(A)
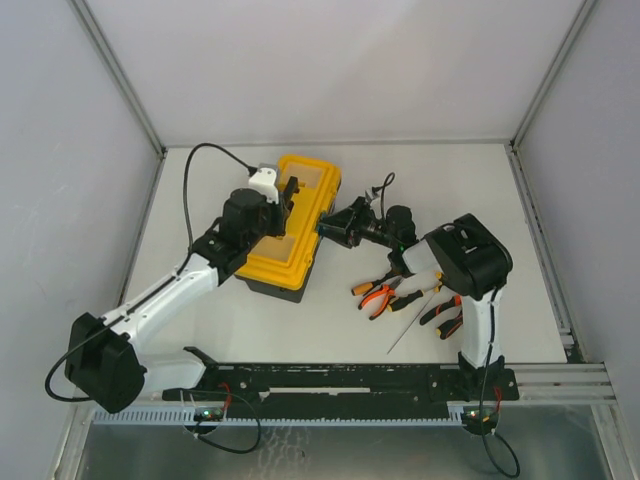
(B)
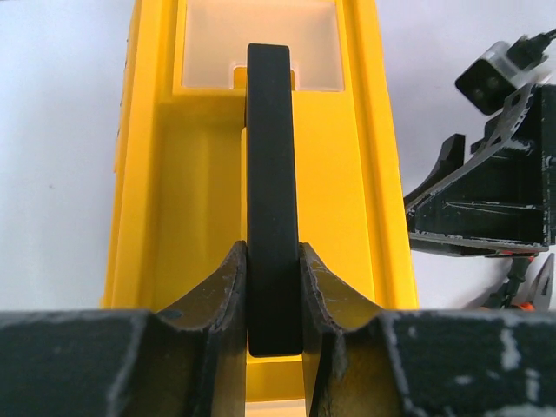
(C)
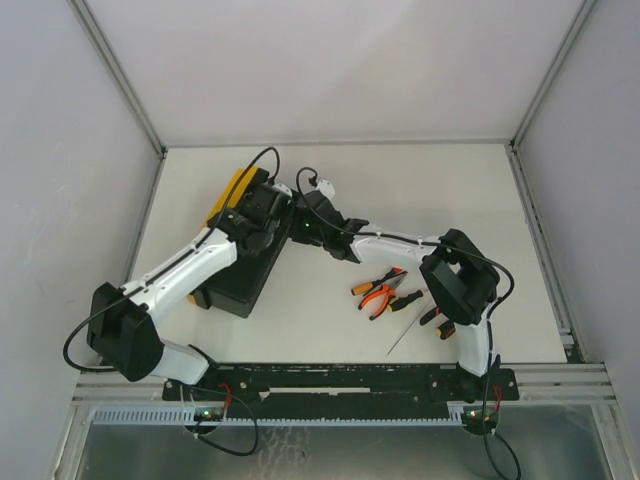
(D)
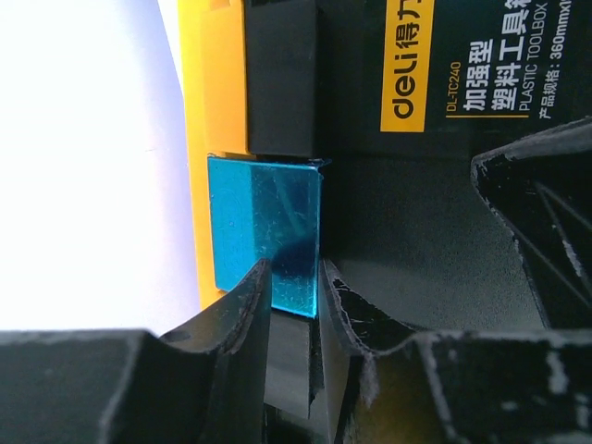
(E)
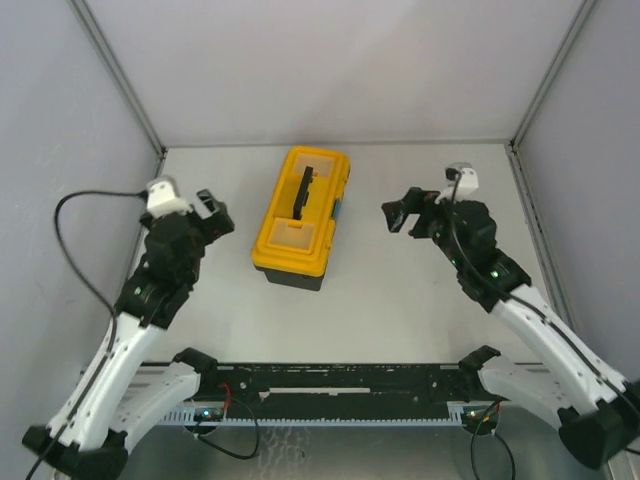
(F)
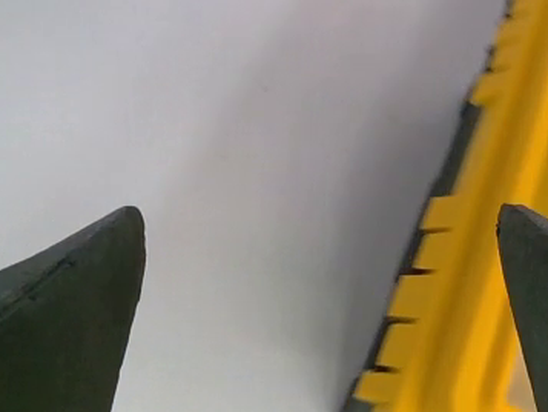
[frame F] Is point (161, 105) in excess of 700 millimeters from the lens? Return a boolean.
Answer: false
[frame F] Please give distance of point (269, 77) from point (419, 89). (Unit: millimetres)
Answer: 139
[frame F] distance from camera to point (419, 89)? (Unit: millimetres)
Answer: 528
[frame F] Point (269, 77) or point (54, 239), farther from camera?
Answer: point (269, 77)
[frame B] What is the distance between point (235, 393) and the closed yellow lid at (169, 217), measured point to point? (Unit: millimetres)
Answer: 107
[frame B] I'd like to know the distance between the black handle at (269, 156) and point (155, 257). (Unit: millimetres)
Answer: 82
